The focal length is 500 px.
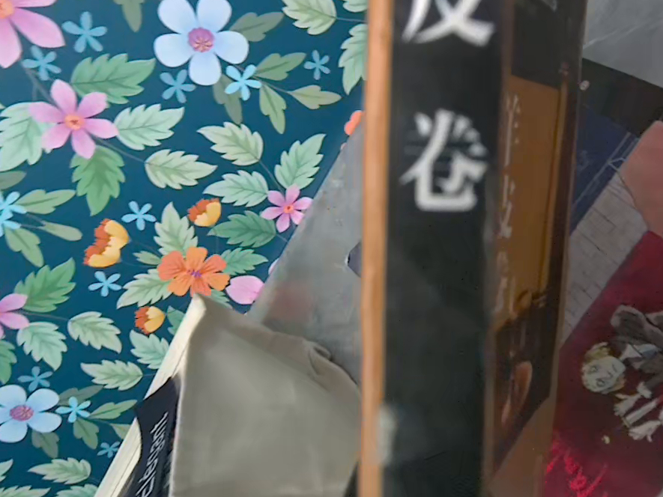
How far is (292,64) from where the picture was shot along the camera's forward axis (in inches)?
21.24

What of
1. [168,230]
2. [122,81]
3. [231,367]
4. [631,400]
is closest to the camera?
[631,400]

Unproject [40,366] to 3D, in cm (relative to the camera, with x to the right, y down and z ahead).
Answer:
(-34.4, 12.8, 68.1)

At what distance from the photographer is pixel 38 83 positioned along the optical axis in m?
0.50

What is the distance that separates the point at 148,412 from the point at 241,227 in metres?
0.27

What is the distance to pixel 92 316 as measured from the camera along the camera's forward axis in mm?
659

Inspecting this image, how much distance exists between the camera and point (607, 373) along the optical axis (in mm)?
240

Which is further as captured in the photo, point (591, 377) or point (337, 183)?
point (337, 183)

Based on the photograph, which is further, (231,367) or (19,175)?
(19,175)

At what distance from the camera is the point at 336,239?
20.45 inches

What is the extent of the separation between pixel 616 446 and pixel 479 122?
0.24 m

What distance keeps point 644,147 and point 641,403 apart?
0.403 feet

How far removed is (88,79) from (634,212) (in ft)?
1.61

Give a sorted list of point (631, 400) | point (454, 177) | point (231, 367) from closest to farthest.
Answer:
point (454, 177) < point (631, 400) < point (231, 367)

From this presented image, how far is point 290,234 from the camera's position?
65.3 centimetres

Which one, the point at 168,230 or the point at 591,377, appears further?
the point at 168,230

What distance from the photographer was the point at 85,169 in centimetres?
55.9

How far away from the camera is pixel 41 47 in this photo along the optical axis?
1.599ft

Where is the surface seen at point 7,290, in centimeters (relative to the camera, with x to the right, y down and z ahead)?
(-35.0, 3.8, 61.7)

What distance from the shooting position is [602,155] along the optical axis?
267mm

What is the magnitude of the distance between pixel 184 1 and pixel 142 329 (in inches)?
15.07

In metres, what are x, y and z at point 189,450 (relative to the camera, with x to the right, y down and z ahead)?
(-0.075, 0.102, 0.304)

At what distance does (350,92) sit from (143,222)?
274 millimetres
